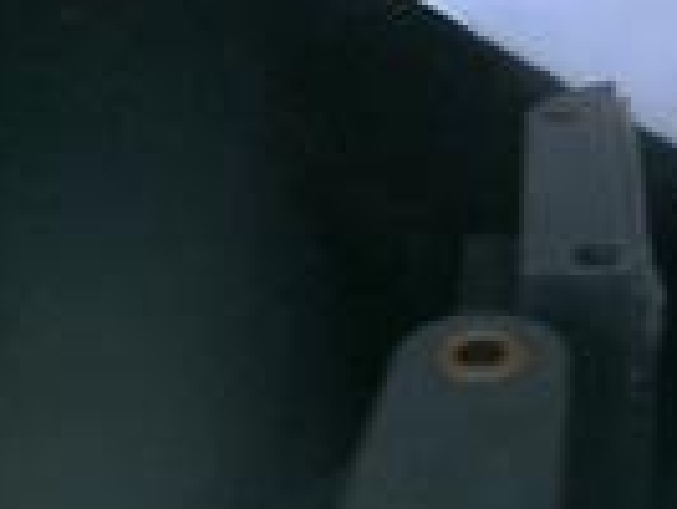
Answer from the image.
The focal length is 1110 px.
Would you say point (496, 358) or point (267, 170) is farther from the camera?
Point (267, 170).
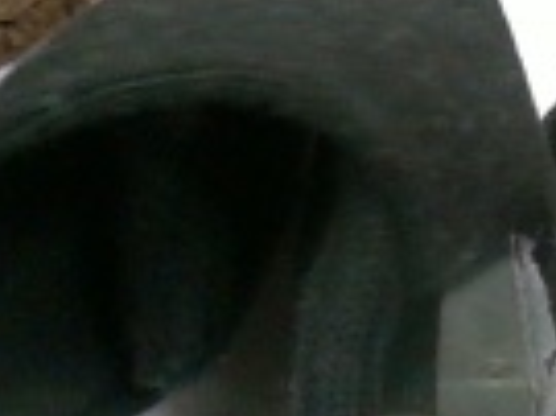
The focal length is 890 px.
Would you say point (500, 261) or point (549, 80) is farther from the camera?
Point (549, 80).
